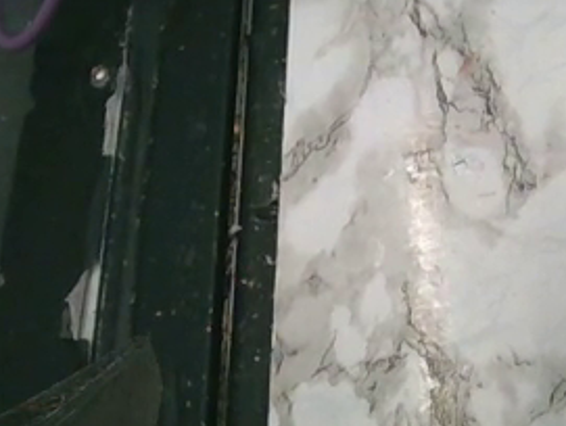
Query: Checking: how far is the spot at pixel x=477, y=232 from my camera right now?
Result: approximately 33.7 centimetres
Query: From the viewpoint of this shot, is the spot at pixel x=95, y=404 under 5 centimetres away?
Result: no
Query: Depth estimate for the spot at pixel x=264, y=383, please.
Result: approximately 35.6 centimetres
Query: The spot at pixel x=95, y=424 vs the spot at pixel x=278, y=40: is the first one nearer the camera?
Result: yes
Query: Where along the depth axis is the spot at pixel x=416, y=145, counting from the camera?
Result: approximately 36.5 centimetres
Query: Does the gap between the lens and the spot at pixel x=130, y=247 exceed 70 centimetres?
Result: no
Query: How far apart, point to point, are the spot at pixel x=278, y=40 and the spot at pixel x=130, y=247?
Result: approximately 12.7 centimetres
